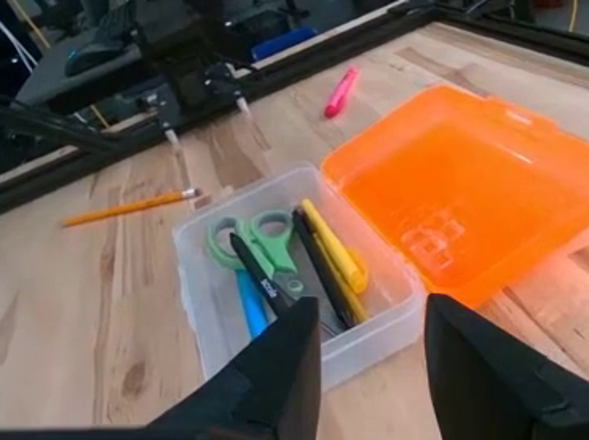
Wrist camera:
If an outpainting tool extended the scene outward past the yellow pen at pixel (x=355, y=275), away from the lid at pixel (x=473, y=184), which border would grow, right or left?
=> Left.
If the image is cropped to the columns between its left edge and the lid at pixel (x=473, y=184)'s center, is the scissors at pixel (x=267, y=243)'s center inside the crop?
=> Yes.
